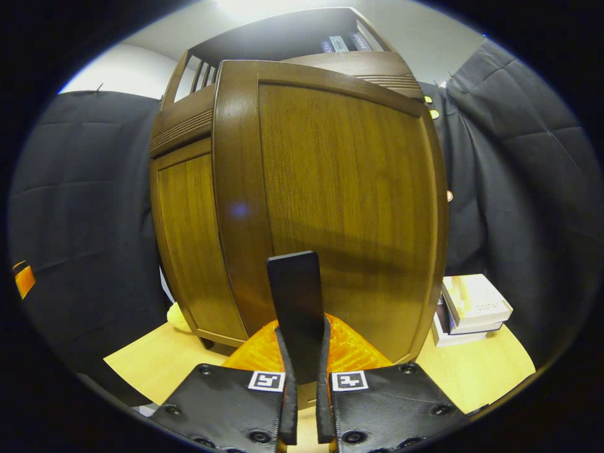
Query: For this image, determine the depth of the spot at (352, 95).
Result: I'd say 167 mm.
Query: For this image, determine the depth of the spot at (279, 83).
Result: I'd say 142 mm.
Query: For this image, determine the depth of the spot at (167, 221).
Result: I'd say 362 mm.
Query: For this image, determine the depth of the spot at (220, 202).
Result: I'd say 145 mm.
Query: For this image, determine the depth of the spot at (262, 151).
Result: I'd say 151 mm.
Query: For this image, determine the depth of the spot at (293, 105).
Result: I'd say 152 mm.
